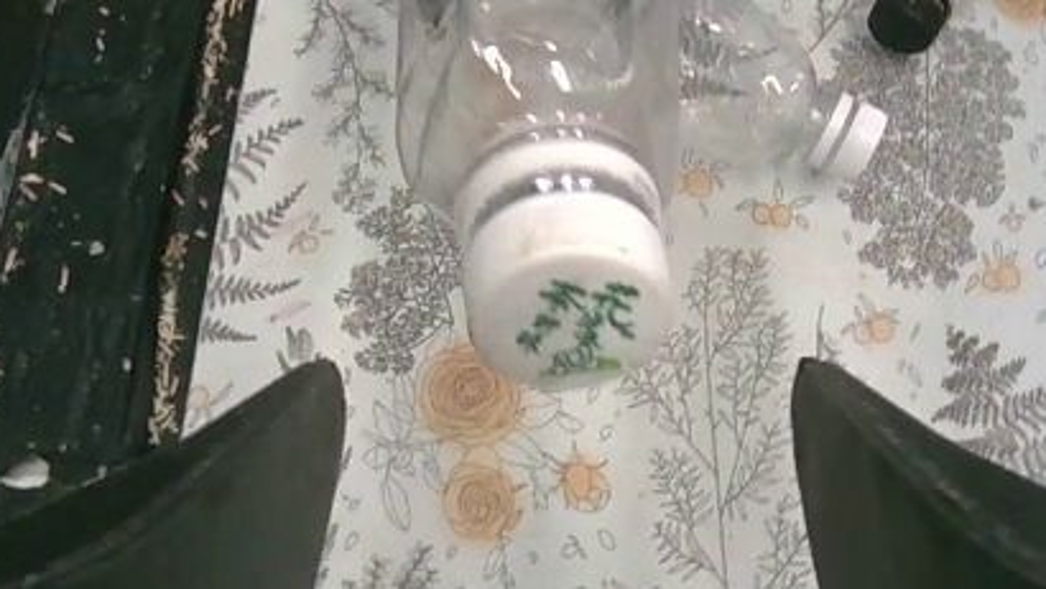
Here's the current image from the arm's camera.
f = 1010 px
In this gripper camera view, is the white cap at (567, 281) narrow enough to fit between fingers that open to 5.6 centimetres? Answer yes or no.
yes

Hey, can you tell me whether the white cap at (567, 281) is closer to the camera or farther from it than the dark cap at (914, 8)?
closer

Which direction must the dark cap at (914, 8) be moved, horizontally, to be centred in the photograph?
left

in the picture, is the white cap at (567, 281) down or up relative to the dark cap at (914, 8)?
down

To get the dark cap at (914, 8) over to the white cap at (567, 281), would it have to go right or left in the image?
left

